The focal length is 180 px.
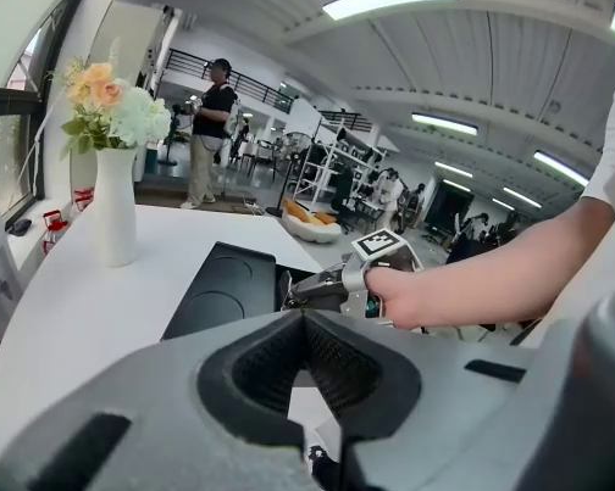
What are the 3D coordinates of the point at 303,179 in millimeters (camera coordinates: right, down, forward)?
(-85, -1389, 3714)

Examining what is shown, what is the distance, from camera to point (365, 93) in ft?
9.890

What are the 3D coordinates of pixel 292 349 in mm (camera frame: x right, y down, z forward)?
(-8, 58, 98)

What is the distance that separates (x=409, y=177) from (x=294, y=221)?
4.595 m

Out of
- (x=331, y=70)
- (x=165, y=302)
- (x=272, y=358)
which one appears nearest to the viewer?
(x=272, y=358)

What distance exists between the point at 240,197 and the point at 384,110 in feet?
12.241

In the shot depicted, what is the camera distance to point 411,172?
16.573 ft

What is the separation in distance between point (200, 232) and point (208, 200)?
2.131 metres

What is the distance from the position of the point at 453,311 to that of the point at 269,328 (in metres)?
0.191

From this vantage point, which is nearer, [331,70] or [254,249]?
[254,249]

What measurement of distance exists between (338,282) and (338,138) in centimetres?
343.0

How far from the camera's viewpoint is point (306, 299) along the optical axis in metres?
0.308

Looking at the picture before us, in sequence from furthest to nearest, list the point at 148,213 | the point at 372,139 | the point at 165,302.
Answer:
the point at 372,139 → the point at 148,213 → the point at 165,302

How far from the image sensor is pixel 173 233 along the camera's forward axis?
18.21 inches

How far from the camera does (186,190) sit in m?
2.151

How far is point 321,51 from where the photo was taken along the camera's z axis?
2.051 meters

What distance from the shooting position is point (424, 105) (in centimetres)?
240.0

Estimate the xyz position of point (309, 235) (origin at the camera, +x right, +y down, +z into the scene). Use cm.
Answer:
(2.6, -13.2, 251.3)

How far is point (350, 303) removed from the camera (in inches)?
9.25

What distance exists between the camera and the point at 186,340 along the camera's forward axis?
0.225 ft

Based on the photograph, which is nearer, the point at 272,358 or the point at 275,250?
the point at 272,358

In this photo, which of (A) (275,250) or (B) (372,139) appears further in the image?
(B) (372,139)

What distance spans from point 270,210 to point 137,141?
294.5 cm
